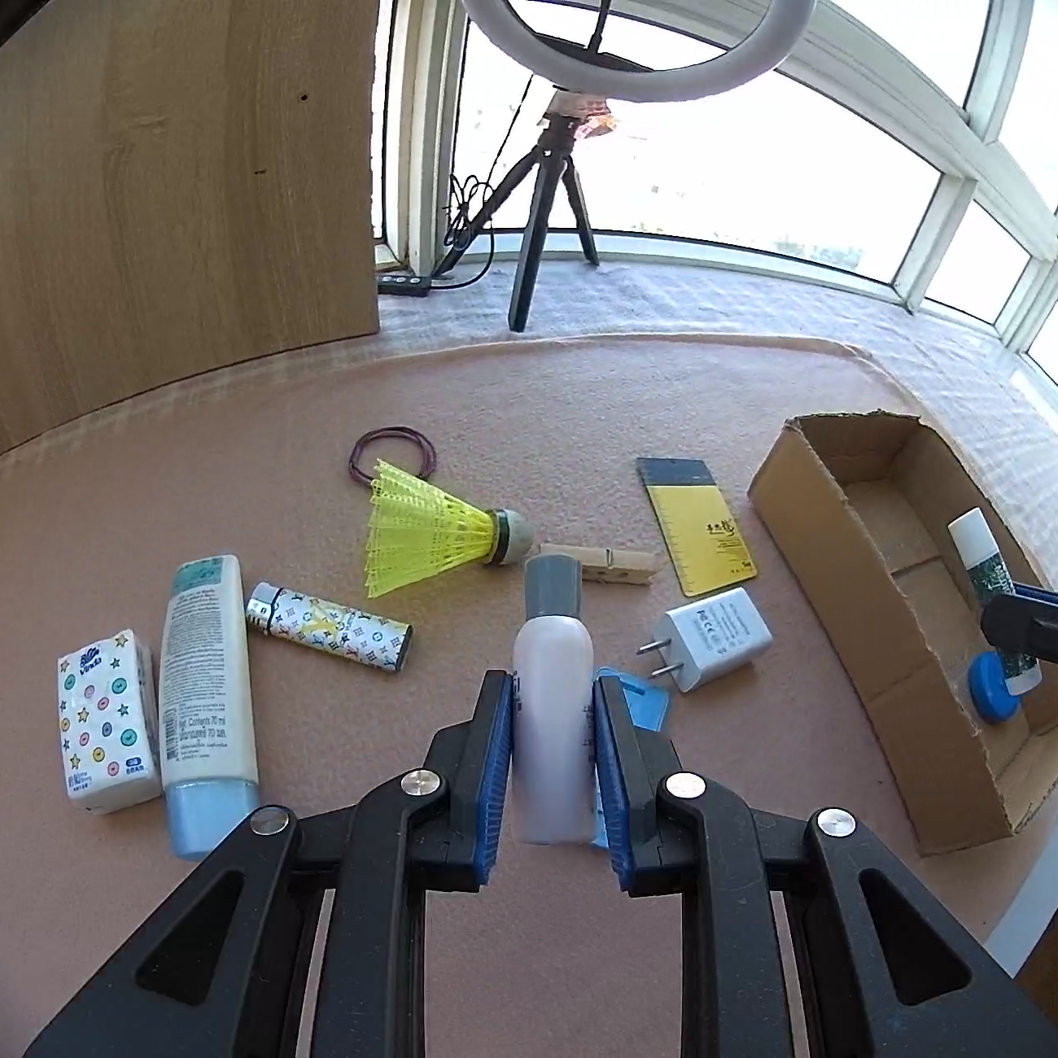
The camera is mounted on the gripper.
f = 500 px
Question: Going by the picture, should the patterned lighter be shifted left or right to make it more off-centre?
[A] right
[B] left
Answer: B

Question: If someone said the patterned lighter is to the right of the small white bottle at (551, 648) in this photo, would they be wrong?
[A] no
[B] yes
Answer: B

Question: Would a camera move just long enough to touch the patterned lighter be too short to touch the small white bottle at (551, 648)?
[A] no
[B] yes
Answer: A

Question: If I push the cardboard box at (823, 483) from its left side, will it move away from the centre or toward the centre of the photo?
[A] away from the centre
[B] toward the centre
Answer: A

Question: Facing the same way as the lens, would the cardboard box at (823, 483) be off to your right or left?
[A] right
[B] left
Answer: A

